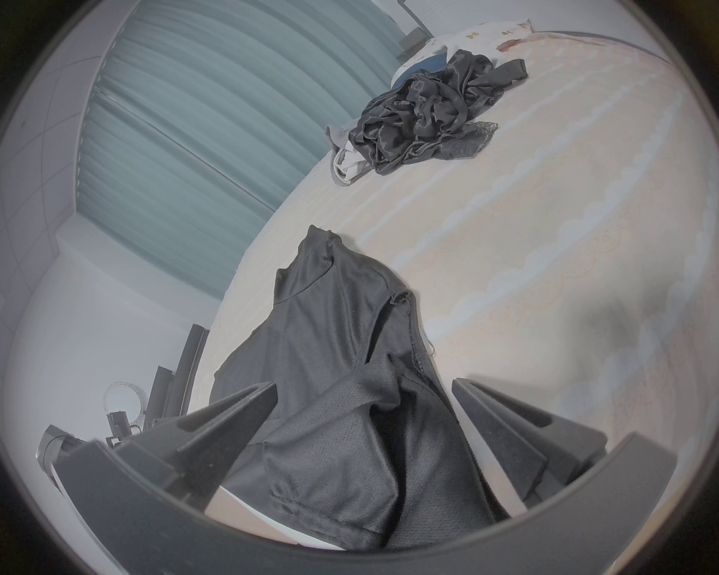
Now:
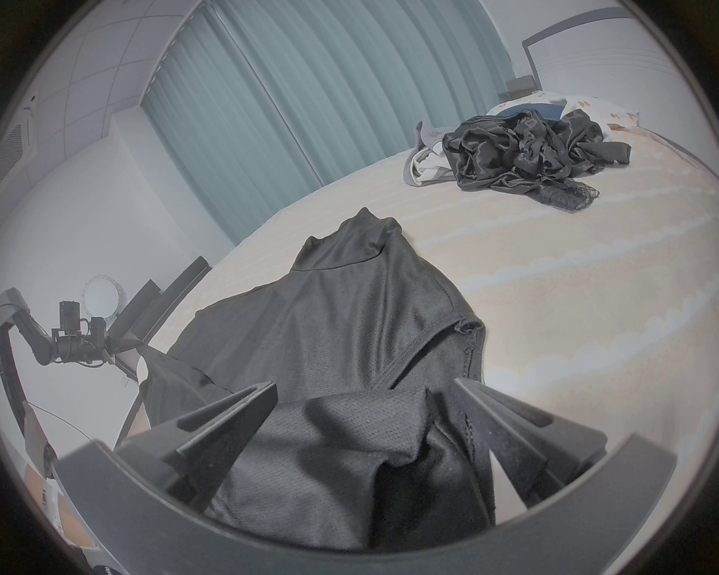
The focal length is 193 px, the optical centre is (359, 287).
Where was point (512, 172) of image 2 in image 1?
[417, 140]
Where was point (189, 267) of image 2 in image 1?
[188, 338]
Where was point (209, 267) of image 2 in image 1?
[207, 331]
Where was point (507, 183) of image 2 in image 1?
[415, 153]
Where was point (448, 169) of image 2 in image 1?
[365, 160]
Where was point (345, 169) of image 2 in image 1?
[287, 187]
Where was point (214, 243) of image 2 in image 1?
[201, 307]
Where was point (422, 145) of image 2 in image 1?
[337, 147]
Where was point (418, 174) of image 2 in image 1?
[344, 174]
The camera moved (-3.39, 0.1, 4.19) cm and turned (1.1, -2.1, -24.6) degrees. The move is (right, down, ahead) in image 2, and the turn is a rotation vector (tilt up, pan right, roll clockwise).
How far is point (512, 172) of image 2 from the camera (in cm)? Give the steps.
In image 1: (417, 140)
Lens distortion: too large to triangulate
Depth ≈ 19.9 cm
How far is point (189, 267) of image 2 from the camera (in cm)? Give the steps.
In image 1: (188, 338)
Lens distortion: too large to triangulate
Depth ≈ 182.6 cm
